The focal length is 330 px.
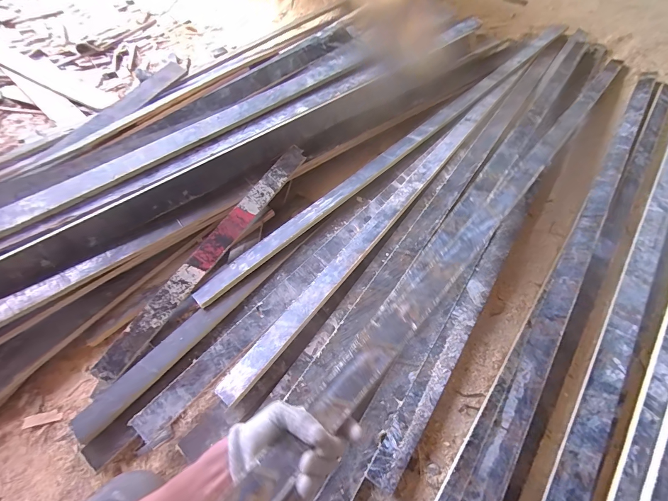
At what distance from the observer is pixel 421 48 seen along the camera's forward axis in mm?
1041

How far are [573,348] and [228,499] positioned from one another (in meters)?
0.634

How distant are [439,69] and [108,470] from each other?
1282 millimetres

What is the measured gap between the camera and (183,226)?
726 mm

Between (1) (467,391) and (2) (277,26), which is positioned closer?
(1) (467,391)

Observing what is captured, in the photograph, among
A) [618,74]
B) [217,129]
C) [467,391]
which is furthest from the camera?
[618,74]

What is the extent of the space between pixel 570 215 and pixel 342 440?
2.620 ft

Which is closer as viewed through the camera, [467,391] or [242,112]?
[467,391]

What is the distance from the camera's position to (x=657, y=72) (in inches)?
46.16

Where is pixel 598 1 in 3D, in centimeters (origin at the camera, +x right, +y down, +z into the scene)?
(121.6, -114.4, 150.0)

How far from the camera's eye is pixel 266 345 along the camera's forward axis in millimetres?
598

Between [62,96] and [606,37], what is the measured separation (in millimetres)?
2100

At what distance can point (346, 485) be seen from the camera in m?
0.507

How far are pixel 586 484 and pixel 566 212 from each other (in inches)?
23.94

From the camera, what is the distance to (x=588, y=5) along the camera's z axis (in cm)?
150.2

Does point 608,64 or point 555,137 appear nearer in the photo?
point 555,137

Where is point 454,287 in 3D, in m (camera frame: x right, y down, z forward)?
(0.257, 0.079, 0.700)

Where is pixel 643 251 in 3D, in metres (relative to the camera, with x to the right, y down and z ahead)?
(0.685, 0.003, 0.722)

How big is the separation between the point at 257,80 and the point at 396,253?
73.0cm

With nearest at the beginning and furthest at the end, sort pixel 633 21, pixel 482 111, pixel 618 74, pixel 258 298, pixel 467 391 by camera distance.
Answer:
pixel 467 391, pixel 258 298, pixel 482 111, pixel 618 74, pixel 633 21

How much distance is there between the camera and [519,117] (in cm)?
94.5

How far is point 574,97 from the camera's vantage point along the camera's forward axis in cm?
102.8

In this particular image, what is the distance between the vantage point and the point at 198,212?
0.747 m
